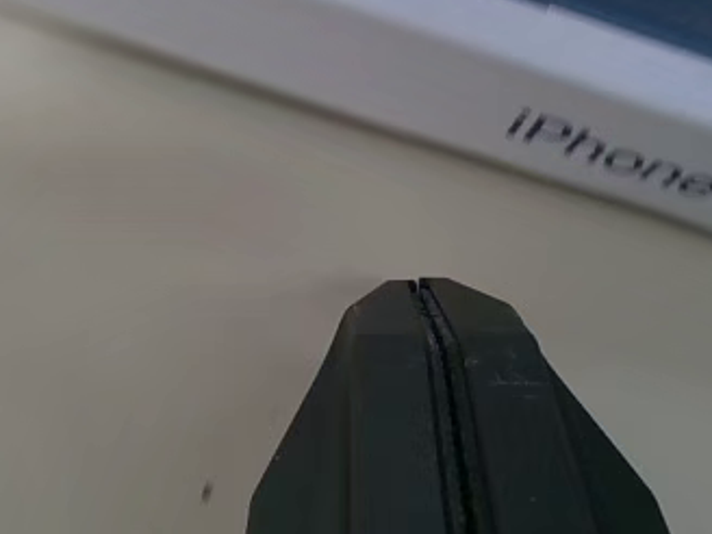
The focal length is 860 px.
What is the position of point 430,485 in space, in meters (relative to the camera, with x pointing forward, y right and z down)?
(0.063, 0.005, 0.016)

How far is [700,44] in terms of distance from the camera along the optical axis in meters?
0.097

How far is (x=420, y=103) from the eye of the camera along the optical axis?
103 mm

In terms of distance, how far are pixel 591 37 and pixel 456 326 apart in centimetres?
3.8

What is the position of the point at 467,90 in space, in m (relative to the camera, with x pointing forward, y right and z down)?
(0.099, 0.013, -0.021)

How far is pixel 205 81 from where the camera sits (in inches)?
4.36

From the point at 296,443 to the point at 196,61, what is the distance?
0.179ft

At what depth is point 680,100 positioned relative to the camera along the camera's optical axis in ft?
0.312

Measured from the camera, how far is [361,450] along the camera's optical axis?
0.065 meters

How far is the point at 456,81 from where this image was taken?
3.85 inches

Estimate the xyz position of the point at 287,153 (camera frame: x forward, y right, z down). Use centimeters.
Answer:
(11.1, -0.9, -1.5)

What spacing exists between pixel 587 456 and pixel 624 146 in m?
0.047

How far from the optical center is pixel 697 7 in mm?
98

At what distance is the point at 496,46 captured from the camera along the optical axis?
0.302 ft

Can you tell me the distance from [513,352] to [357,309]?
0.017 metres

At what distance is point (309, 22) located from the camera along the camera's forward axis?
9.5 cm

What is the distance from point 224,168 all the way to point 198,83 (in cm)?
1.2
